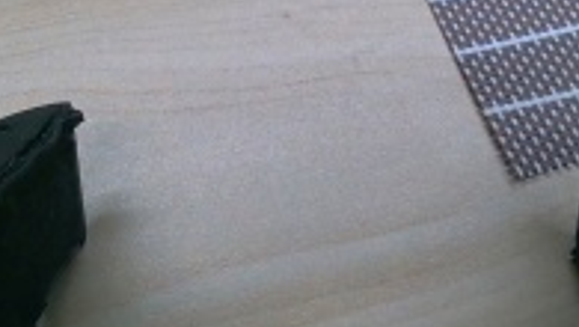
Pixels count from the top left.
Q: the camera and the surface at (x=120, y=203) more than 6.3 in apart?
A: no
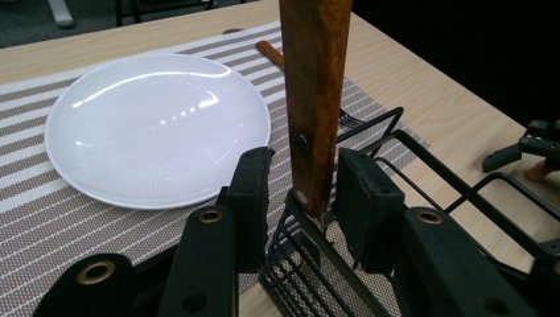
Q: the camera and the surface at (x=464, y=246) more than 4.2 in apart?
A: no
